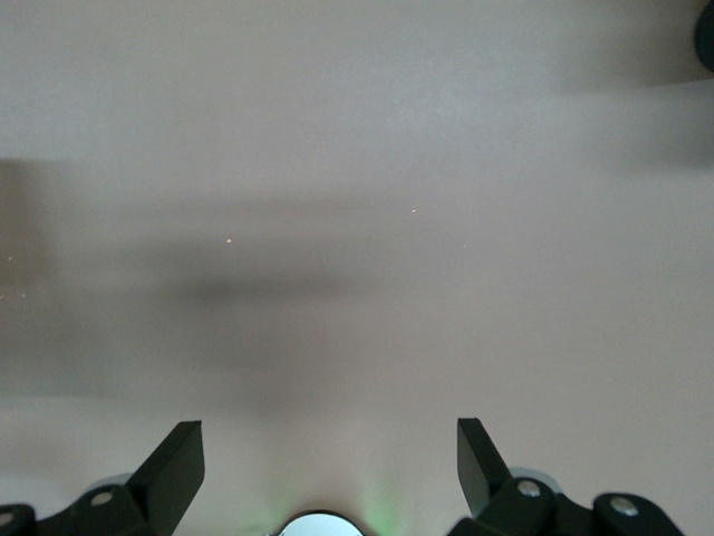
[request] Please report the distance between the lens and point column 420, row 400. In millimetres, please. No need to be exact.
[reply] 635
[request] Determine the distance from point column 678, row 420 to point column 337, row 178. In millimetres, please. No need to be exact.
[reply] 604
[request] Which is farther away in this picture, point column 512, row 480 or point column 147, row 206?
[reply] point column 147, row 206
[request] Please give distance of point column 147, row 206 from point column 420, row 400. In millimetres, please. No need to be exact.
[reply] 467
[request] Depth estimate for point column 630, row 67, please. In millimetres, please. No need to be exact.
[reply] 499
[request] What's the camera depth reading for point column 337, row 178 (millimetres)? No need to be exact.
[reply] 550
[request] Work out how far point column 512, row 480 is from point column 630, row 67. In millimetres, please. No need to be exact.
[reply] 557
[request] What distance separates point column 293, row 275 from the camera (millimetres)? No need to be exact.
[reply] 589
